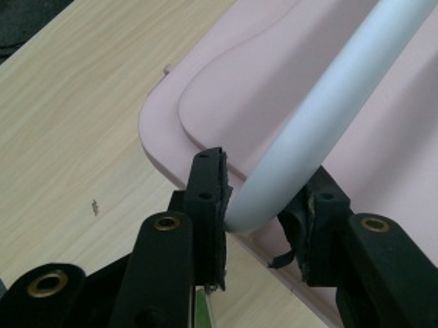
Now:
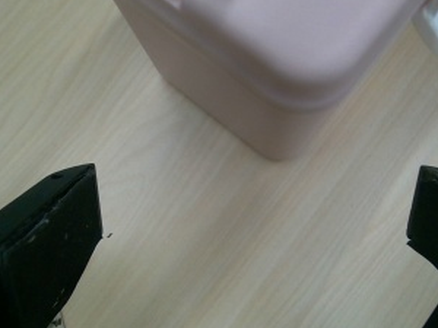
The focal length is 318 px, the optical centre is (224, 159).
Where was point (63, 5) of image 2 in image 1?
hidden
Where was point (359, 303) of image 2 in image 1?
out of view
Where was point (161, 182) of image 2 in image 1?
hidden
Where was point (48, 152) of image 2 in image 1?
hidden
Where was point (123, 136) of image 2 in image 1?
hidden
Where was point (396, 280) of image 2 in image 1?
out of view
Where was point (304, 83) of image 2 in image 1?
moved
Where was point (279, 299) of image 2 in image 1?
out of view
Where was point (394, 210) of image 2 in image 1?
out of view
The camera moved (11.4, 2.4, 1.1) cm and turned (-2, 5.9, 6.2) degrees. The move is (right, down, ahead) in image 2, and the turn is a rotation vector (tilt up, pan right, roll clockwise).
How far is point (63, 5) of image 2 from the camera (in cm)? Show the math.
Match in image 1: hidden, so can't triangulate
Depth ≈ 30.8 cm
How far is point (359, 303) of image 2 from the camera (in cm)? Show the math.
Match in image 1: out of view, so can't triangulate
Depth ≈ 23.2 cm
